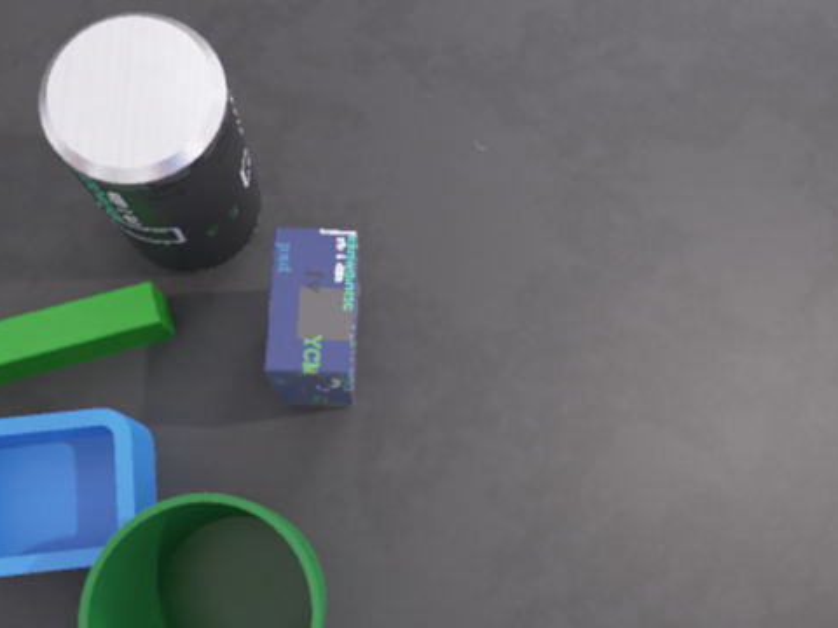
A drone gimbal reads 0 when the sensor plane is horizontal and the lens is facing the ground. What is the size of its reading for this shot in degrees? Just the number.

14

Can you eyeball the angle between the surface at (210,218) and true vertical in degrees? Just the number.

0

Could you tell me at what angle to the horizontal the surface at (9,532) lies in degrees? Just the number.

0

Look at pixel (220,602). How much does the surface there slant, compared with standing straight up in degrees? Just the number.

90

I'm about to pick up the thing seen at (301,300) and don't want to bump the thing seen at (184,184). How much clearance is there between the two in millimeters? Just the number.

29

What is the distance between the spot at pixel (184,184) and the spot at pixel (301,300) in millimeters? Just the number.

60

